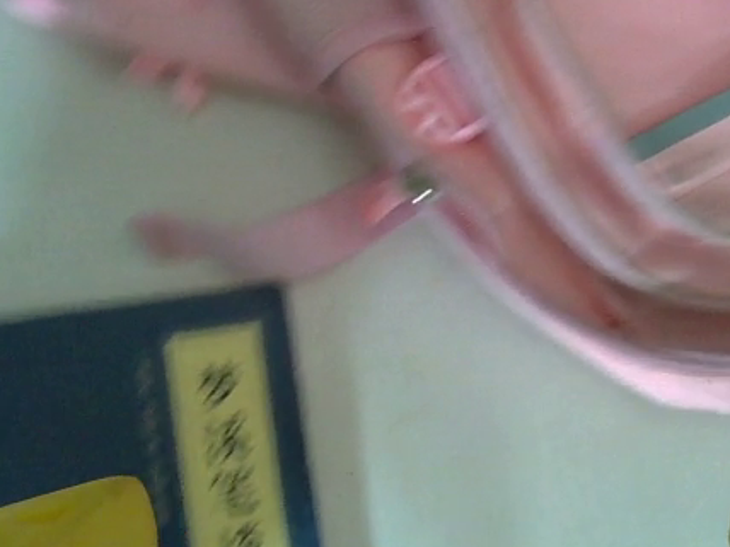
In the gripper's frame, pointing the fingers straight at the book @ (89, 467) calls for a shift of 115 mm left and 85 mm down.
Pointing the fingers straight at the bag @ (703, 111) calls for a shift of 96 mm right and 16 mm up.
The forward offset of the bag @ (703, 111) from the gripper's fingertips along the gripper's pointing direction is 174 mm.
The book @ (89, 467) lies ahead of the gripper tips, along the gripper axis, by 98 mm.
